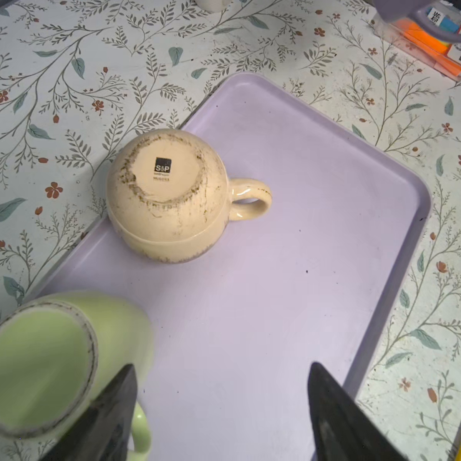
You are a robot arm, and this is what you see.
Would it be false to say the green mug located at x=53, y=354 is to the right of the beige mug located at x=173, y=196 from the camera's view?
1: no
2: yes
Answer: 2
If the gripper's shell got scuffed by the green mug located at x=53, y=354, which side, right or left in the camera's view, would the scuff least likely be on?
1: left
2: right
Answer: 2
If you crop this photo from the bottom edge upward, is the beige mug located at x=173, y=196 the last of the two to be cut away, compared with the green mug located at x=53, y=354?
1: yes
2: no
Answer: 1
